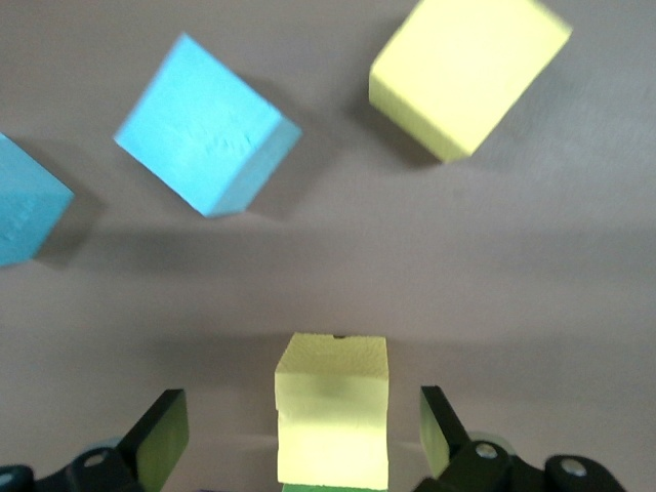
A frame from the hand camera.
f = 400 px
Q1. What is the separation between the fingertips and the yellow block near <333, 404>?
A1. Around 43 millimetres to the yellow block near <333, 404>.

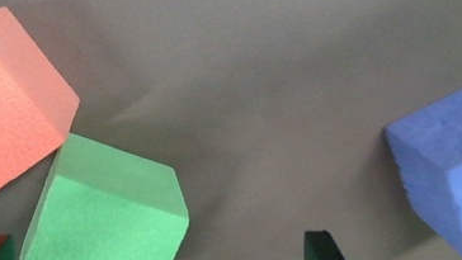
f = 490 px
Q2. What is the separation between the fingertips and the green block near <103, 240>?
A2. Around 46 millimetres to the green block near <103, 240>.

